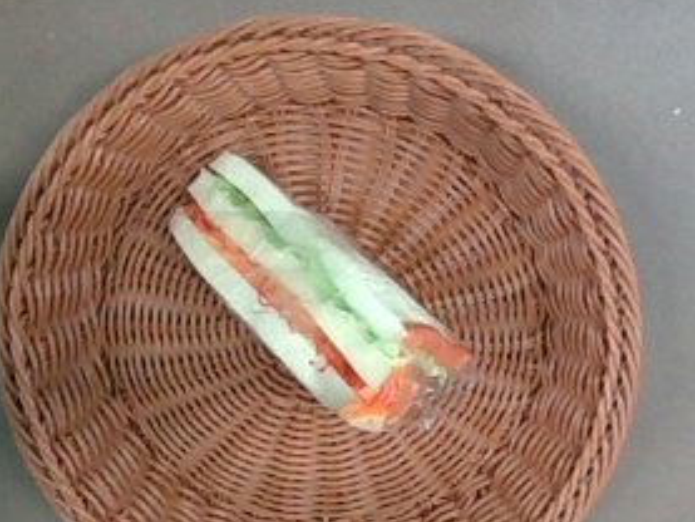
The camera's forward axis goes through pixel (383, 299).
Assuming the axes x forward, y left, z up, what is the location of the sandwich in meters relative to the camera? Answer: (0.381, 0.027, 0.002)
